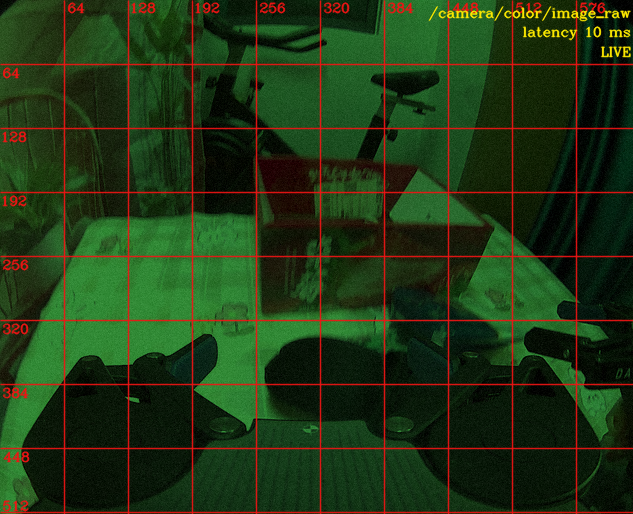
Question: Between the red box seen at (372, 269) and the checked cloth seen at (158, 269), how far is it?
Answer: ~30.5cm

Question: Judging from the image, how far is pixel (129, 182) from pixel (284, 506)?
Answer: ~75.5cm

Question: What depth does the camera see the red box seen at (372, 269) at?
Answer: ~34.4cm

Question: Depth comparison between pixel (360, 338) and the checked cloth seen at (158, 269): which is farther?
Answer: The checked cloth seen at (158, 269)

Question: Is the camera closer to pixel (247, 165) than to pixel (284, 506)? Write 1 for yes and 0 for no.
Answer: 0

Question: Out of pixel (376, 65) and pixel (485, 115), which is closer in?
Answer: Pixel (485, 115)

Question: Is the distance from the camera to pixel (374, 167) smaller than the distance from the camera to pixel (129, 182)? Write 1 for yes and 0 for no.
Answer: 1

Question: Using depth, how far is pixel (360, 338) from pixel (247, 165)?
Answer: ~91.3cm

